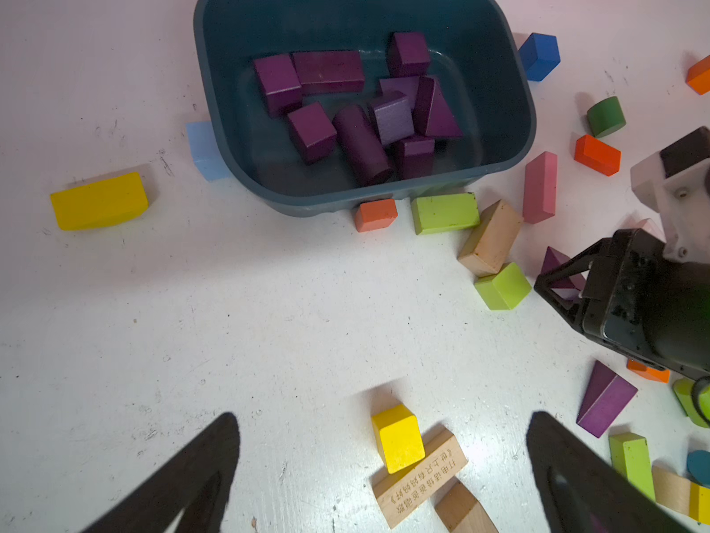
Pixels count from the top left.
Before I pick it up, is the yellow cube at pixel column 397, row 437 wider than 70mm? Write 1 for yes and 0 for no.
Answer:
0
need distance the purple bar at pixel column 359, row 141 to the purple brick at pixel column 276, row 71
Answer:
About 80mm.
